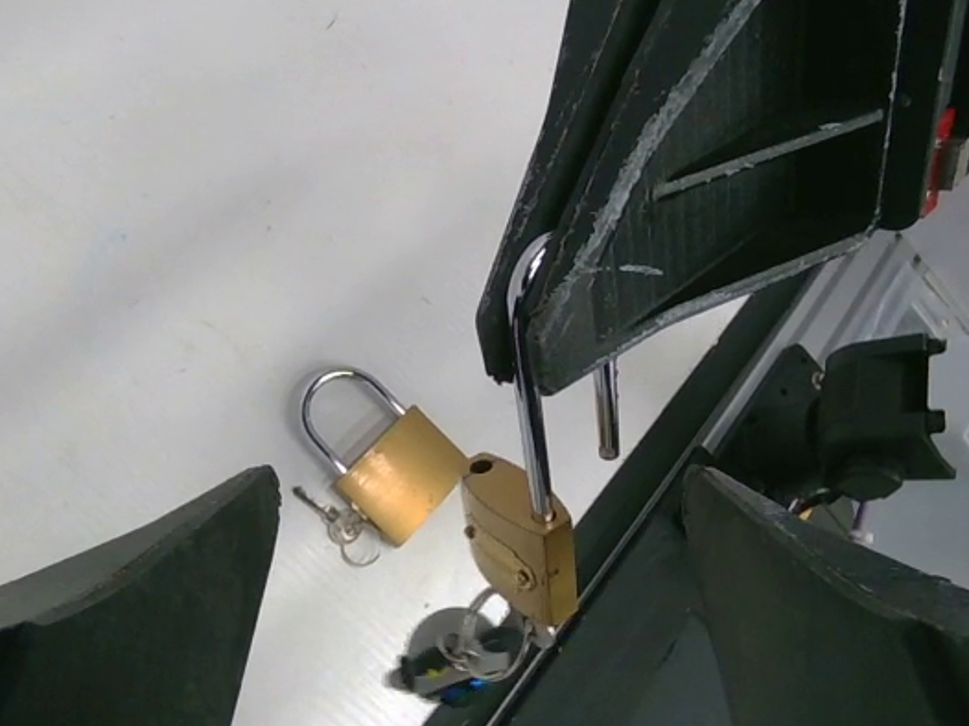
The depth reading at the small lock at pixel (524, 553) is 14 cm.
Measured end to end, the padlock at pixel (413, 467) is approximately 10 cm.
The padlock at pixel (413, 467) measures 6 cm across.
